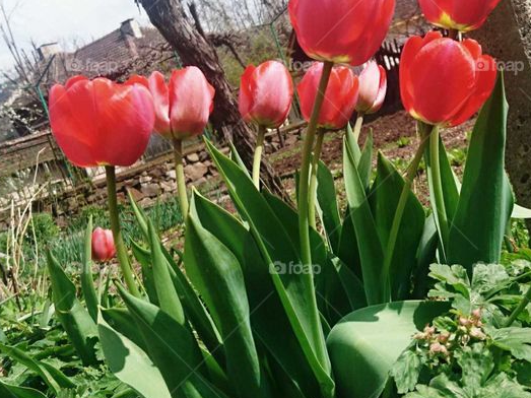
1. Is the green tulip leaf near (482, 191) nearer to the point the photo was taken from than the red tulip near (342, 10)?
no
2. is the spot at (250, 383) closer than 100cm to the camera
yes
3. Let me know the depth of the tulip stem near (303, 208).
55.8cm
